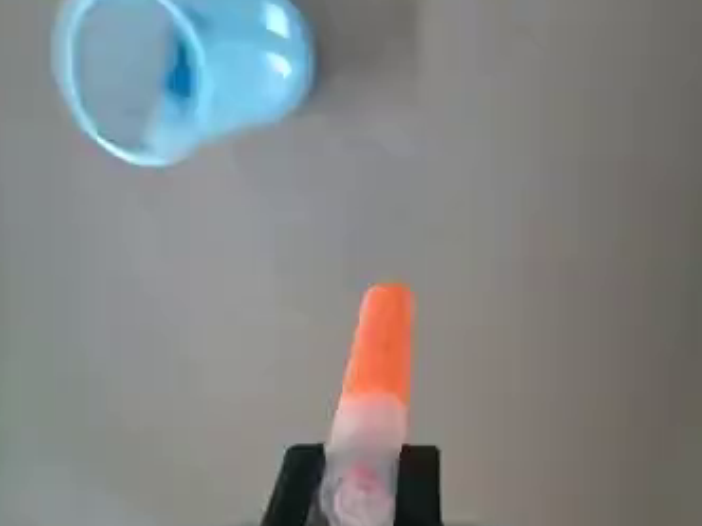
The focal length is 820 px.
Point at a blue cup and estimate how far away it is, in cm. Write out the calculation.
Position in the image: (163, 68)
Endpoints: (54, 67), (314, 75)
Size in the image = √((314 − 54)² + (75 − 67)²) = 260 px
True size ≈ 13.4 cm
Depth = focal length × true size ÷ size in the image = 820 × 13.4 ÷ 260 = 42.3 cm
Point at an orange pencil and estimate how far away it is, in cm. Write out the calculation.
Position in the image: (371, 423)
Endpoints: (339, 401), (407, 413)
Size in the image = √((407 − 339)² + (413 − 401)²) = 69 px
True size ≈ 1.5 cm
Depth = focal length × true size ÷ size in the image = 820 × 1.5 ÷ 69 = 17.8 cm
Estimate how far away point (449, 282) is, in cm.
45.8
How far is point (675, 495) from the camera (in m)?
0.43
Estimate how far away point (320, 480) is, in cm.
13.4
